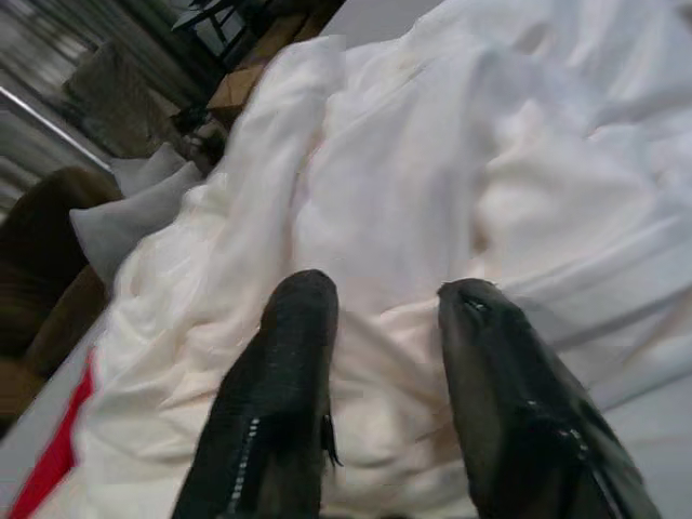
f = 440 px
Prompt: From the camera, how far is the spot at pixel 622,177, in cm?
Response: 10.7 centimeters.

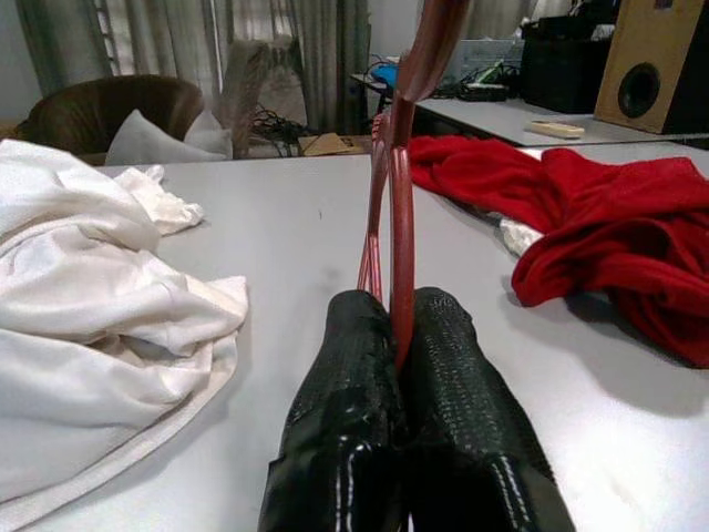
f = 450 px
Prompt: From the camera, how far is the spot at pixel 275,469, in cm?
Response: 6.1 centimeters.

